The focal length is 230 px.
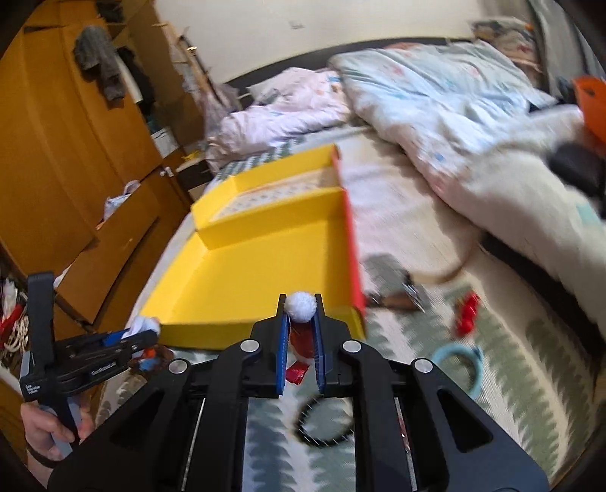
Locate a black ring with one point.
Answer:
[322,423]

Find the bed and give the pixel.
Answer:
[511,359]

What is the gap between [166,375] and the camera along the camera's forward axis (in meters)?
0.056

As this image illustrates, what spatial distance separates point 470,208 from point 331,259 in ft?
0.728

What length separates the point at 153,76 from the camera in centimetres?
124.4

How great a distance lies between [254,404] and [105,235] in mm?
1042

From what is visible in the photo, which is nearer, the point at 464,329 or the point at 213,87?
the point at 464,329

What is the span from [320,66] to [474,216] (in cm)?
160.0

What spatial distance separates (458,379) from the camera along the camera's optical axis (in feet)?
0.502

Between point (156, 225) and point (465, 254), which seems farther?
point (156, 225)

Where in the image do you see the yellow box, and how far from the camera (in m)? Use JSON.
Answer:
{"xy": [264, 265], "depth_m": 0.378}

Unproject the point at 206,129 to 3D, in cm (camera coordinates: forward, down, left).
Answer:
(127.0, -71.4, 58.0)

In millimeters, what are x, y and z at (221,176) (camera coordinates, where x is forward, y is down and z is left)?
(926, -282, 326)

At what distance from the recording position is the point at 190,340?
0.878ft

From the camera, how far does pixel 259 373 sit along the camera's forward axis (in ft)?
0.221

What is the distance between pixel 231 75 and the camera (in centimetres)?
139.7

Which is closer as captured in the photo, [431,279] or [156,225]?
[431,279]

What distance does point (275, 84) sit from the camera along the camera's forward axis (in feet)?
3.685

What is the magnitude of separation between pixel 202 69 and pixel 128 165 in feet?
2.510

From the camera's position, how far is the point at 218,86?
1.193m
